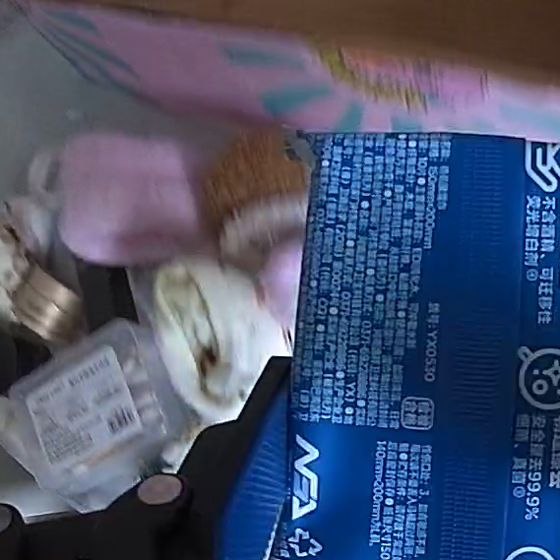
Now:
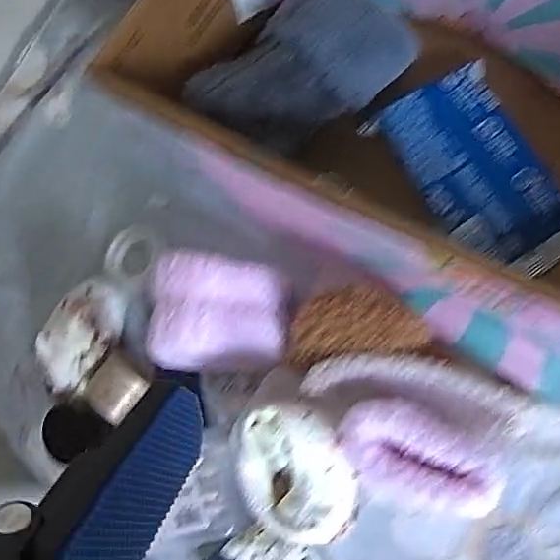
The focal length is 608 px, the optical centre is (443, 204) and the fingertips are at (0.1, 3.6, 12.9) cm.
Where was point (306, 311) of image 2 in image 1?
[217, 167]
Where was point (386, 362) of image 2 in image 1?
[299, 196]
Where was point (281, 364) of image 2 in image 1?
[202, 237]
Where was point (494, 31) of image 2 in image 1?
out of view
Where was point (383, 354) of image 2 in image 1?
[295, 188]
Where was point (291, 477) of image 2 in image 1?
[216, 346]
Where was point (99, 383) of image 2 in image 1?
[25, 298]
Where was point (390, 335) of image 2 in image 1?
[304, 170]
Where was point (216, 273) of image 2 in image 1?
[122, 148]
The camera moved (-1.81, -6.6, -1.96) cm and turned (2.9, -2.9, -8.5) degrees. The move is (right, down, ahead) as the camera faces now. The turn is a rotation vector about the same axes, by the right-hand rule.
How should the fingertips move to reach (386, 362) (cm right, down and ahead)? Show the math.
In image 1: (299, 196)
Lens distortion: small
Without the rotation = (299, 196) rotated by (-2.9, 2.9, 8.5) degrees = (332, 208)
Disparity in y = 208 - 362 = -154 px
Pixels from centre = 208 - 204 = 4 px
Depth = (focal length * move down - pixels from centre * move ahead) / disparity = (608 * (-6.6) - 4 * (-1.96)) / (-154) = (-4012.8 - (-7.84)) / (-154) = -4004.96 / (-154) = 26.0 cm
Right of the camera ~ -2.5 cm
Down from the camera ~ 6.9 cm
Offset = (right, down, depth) - fingertips = (-2.5, 6.9, 26.0) - (0.1, 3.6, 12.9) = (-2.6, 3.3, 13.1) cm
Would closing now pinch that exact spot? no
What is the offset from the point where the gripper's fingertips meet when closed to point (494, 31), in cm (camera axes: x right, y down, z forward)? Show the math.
In image 1: out of view, so can't triangulate
Estimated depth ~ 34.2 cm
Right of the camera ~ 2.9 cm
Down from the camera ~ -10.0 cm
Offset = (right, down, depth) - fingertips = (2.9, -10.0, 34.2) - (0.1, 3.6, 12.9) = (2.8, -13.6, 21.3) cm
Would closing now pinch that exact spot? no
